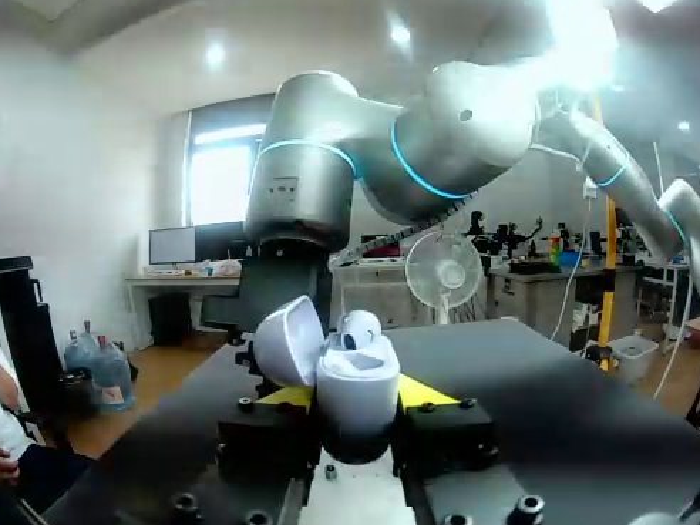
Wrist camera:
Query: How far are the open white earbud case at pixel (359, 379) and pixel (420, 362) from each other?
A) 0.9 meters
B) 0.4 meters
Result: B) 0.4 meters
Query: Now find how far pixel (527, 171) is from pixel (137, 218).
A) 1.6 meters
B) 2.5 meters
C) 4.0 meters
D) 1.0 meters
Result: C) 4.0 meters
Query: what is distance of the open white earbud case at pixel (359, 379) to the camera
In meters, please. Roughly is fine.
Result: 0.1 meters
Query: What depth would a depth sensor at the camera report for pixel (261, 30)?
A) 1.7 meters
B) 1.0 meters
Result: A) 1.7 meters
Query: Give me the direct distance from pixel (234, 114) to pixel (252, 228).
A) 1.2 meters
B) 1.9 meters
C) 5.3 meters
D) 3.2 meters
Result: D) 3.2 meters
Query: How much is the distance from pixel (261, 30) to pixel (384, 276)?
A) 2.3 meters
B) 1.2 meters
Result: A) 2.3 meters
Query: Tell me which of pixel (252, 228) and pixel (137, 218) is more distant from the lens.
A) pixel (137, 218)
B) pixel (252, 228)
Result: A) pixel (137, 218)
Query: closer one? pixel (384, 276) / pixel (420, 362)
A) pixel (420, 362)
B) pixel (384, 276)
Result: A) pixel (420, 362)
